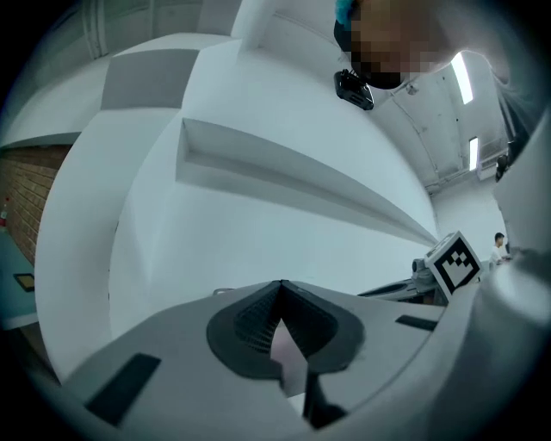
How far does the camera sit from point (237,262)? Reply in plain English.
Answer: I'd say 41.7 cm.
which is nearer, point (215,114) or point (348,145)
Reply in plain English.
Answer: That would be point (215,114).
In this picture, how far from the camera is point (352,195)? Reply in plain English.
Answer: Point (352,195) sits about 67.0 cm away.
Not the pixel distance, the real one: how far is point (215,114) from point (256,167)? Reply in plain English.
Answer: Estimated: 25.8 cm.
